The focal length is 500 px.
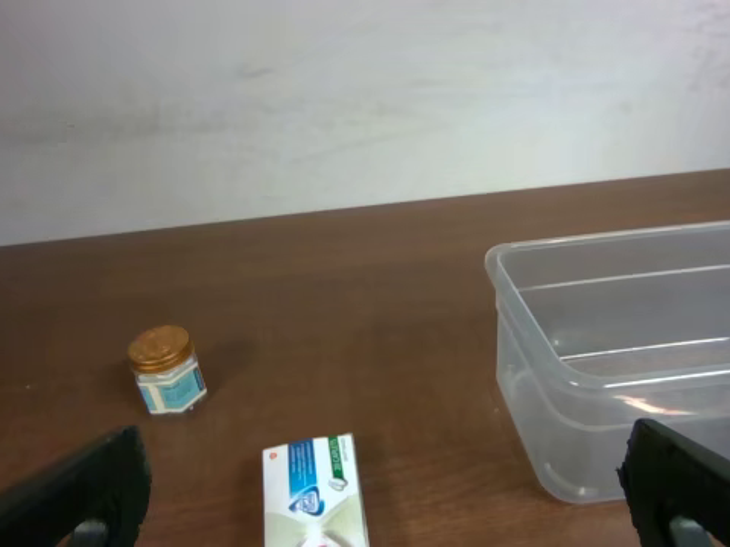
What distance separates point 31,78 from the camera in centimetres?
54.0

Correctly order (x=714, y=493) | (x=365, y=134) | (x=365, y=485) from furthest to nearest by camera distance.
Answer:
(x=365, y=134) → (x=365, y=485) → (x=714, y=493)

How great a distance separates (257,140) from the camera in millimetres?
591

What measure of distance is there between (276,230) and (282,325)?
199 mm

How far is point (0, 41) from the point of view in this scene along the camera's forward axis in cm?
52.2

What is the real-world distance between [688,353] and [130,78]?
59.4 cm

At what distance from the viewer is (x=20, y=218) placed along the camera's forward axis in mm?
608

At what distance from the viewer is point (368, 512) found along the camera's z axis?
0.267 meters

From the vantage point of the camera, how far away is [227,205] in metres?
0.624

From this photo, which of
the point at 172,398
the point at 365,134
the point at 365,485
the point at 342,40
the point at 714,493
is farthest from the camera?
the point at 365,134

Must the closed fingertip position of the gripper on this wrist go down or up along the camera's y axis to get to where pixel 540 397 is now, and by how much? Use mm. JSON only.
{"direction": "down", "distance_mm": 28}

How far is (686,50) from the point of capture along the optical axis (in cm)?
58.7

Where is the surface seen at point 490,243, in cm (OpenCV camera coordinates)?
(13.4, -3.1, 52.0)

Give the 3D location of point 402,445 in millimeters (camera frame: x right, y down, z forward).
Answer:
(23, 107, 304)

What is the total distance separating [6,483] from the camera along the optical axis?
0.308 metres

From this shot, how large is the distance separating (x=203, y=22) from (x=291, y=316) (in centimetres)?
33.5

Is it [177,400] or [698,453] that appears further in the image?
[177,400]

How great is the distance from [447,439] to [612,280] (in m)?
0.146

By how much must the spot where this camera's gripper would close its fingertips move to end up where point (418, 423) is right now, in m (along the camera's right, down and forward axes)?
(0.031, 0.063, 0.223)

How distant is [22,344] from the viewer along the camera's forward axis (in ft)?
1.431

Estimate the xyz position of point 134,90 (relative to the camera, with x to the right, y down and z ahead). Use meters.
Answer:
(-0.252, -0.201, 0.554)

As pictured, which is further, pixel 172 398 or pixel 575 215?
pixel 575 215

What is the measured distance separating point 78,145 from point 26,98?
0.211 ft

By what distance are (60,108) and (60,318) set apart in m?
0.245

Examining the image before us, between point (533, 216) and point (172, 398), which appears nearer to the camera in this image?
point (172, 398)

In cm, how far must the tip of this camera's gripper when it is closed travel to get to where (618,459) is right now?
18.6

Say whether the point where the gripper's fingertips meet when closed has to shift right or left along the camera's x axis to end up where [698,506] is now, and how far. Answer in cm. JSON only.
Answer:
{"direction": "right", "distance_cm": 4.6}
